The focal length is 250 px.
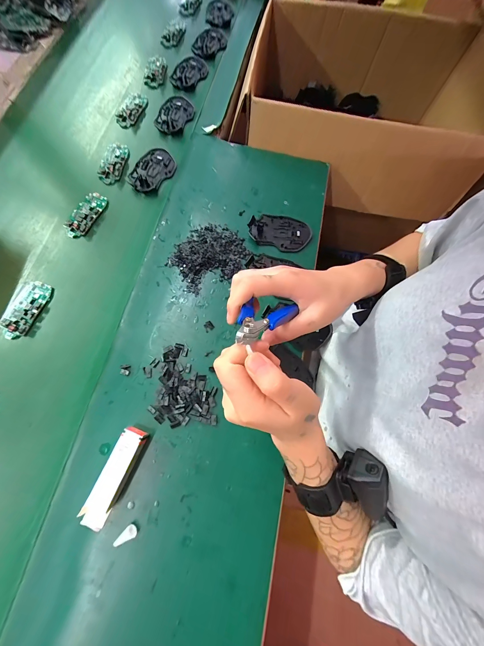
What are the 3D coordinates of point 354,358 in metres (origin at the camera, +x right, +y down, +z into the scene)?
(0.149, 0.047, 0.328)

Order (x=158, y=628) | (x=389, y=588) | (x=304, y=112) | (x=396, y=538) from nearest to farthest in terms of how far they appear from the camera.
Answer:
(x=389, y=588) < (x=396, y=538) < (x=158, y=628) < (x=304, y=112)

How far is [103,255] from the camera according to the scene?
0.46m

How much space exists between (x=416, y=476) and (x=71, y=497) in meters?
0.40

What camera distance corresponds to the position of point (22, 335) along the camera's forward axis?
39.3cm

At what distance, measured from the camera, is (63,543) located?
1.015ft

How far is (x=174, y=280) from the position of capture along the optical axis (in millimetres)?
427

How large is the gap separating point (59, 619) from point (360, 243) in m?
1.01

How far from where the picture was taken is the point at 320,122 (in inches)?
17.93

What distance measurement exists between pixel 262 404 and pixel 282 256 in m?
0.33

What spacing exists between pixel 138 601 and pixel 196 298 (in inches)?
15.68

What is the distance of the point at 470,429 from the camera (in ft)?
0.58

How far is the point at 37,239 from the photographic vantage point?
0.45 metres

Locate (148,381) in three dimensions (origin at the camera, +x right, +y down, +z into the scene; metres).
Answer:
(-0.142, 0.089, 0.374)

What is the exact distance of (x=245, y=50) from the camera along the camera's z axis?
0.61 metres

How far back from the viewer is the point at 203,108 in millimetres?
561

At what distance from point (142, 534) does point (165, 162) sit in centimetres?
63.0

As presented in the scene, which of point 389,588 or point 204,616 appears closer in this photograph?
point 389,588

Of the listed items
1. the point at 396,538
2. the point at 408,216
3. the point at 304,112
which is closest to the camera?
the point at 396,538

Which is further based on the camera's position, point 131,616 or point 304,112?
point 304,112

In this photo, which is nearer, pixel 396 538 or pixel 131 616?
pixel 396 538

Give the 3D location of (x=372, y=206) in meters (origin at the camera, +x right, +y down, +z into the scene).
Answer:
(0.319, -0.286, 0.606)

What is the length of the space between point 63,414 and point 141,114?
0.63 meters
